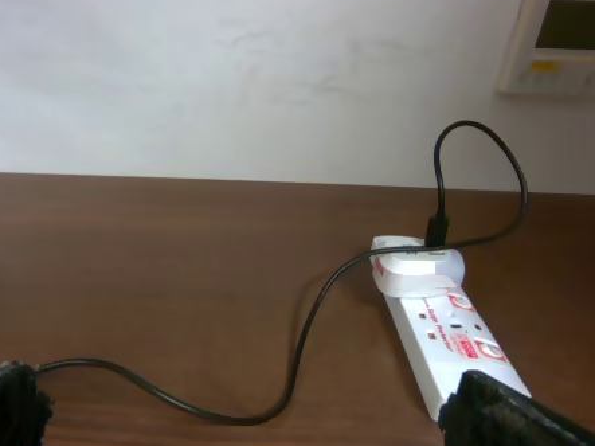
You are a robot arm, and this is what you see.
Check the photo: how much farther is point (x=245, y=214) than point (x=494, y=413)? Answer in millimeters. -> Point (x=245, y=214) sits 448 mm further back.
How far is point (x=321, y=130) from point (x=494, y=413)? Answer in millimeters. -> 544 mm
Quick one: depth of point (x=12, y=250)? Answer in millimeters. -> It's about 415 mm away.
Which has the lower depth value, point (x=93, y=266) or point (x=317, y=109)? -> point (x=93, y=266)
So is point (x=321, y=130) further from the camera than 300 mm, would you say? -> yes
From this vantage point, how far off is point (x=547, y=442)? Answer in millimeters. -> 69 mm or so.
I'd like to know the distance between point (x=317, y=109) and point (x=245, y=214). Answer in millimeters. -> Around 176 mm, point to point.
